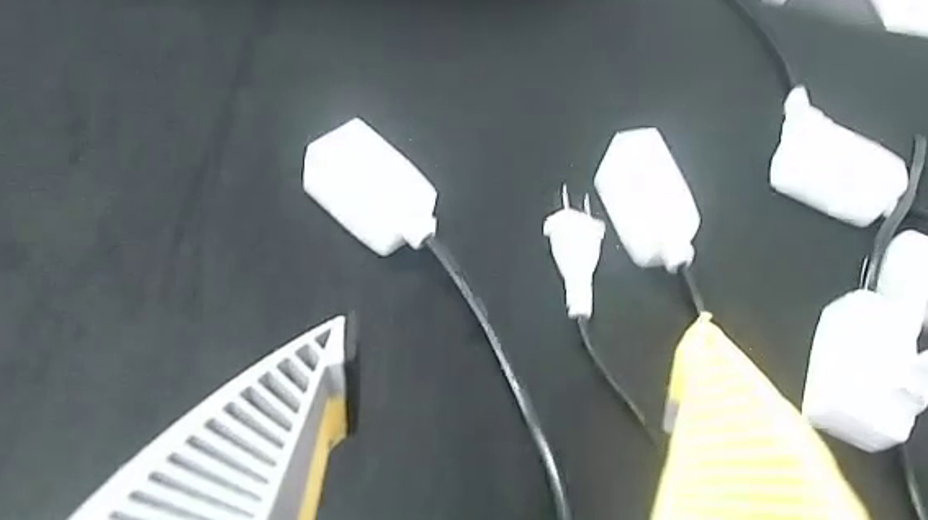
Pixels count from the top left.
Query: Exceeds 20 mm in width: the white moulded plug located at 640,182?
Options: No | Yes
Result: Yes
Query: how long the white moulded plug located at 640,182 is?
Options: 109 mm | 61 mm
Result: 61 mm
